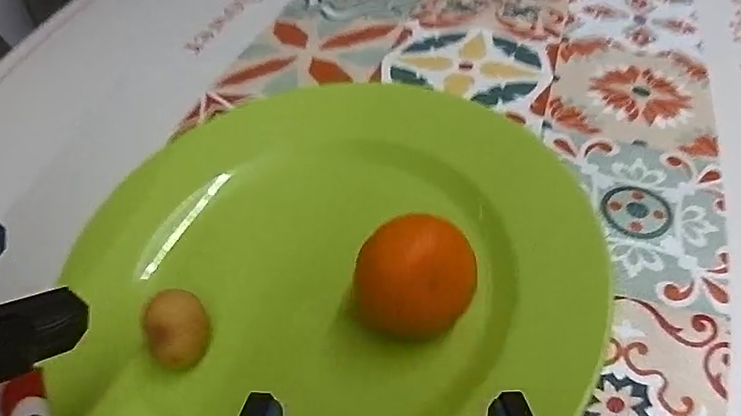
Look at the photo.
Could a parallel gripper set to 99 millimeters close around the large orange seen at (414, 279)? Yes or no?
Yes
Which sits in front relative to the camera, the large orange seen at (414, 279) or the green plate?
The large orange
